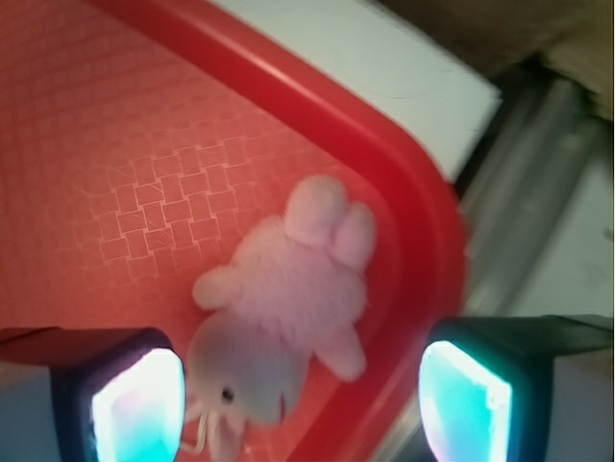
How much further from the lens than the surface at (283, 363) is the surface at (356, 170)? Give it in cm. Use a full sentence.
Taking the surface at (283, 363) as the reference, the surface at (356, 170) is farther away by 2.7 cm.
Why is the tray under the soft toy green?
The tray isn't green; it is red.
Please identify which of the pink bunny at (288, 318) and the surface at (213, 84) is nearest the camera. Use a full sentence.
Comparing the pink bunny at (288, 318) and the surface at (213, 84), the smaller distance from the camera belongs to the pink bunny at (288, 318).
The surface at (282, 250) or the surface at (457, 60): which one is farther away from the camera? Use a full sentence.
Of the two, the surface at (282, 250) and the surface at (457, 60), the farther is the surface at (457, 60).
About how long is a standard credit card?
A standard credit card is about 8.6 centimetres long.
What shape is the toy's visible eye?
Small and round
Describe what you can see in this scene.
A small pale pink plush toy lies upside down in the frame on a red surface with a woven pattern and a raised rim. Two dark gripper fingers with bright bluish-green glowing faces come in from the lower corners. Beyond the rim there is a white surface and some blurry grey and brown background.
